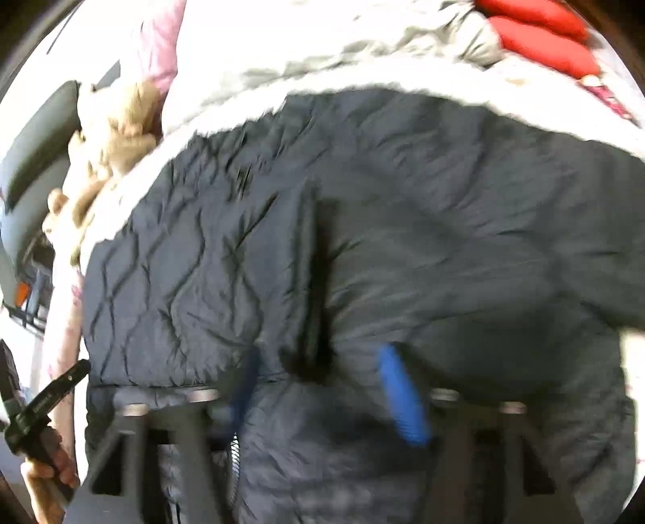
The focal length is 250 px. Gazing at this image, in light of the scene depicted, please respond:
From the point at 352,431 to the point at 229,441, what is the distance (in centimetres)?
6.8

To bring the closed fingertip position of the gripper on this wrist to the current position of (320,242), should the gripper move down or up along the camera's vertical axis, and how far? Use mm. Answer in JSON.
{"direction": "up", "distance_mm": 61}

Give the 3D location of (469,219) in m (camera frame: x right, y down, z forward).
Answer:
(0.090, -0.039, 0.132)

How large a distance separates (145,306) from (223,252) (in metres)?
0.094

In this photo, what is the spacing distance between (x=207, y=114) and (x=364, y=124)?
0.337 metres

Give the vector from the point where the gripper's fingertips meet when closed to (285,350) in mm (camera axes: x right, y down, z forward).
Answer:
(-22, 0, 0)

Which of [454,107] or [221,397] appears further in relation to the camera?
[454,107]

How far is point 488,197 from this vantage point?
5.14 inches

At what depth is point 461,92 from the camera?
0.586 feet

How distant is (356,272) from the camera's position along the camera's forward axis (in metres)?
0.136

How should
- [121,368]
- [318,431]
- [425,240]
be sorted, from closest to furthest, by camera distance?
[318,431] → [425,240] → [121,368]

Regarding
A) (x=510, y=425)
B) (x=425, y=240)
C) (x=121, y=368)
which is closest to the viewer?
(x=510, y=425)

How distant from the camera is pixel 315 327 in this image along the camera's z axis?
13.1 cm

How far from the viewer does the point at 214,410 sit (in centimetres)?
6.5

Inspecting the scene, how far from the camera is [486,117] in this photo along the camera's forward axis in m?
0.143

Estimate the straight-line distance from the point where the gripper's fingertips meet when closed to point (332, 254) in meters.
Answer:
0.056

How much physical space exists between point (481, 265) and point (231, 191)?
0.204 m

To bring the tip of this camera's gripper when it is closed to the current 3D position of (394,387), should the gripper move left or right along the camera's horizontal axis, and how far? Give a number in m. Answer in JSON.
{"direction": "right", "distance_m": 0.025}

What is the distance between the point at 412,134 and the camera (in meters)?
0.165

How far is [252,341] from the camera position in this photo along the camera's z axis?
5.48 inches

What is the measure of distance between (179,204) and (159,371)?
0.174 m

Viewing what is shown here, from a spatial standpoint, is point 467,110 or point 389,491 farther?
point 467,110

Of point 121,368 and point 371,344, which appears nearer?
point 371,344

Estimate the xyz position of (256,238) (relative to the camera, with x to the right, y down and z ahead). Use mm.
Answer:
(-47, -31, 167)

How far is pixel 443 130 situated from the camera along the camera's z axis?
6.18 inches

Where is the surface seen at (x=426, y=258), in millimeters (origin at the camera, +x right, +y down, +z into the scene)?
(57, -13, 128)

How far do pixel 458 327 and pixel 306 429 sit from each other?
9.3cm
